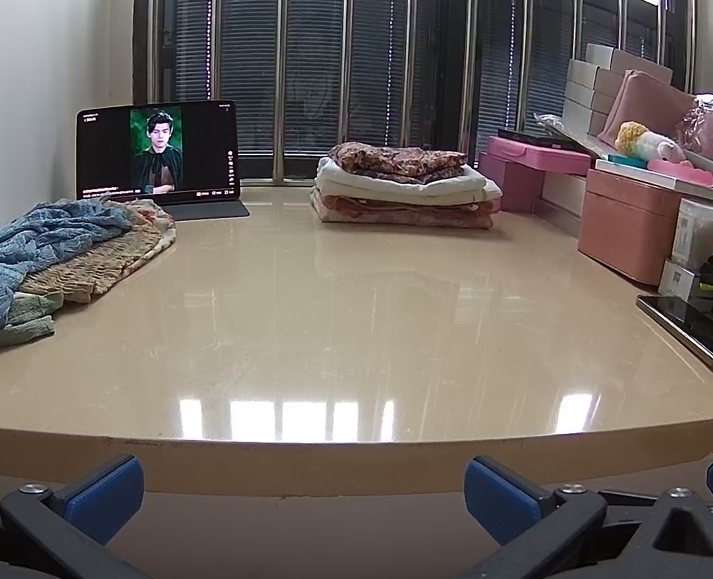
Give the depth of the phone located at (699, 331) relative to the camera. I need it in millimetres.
~429 millimeters
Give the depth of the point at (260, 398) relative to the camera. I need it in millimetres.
~303 millimeters
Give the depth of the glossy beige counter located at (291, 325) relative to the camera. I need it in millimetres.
~406 millimeters
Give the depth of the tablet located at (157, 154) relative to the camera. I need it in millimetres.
~797 millimeters
